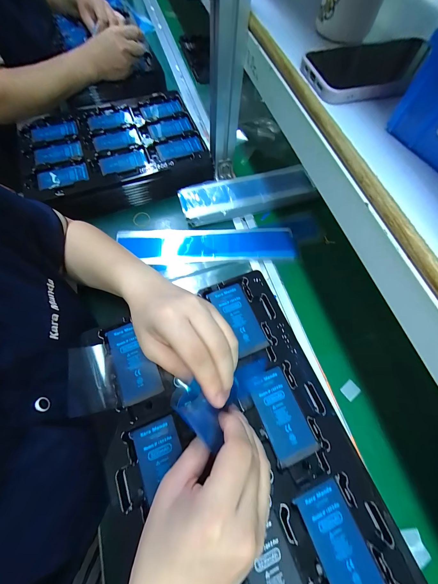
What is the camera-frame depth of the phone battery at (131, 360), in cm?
26.2
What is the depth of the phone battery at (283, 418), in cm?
24.2
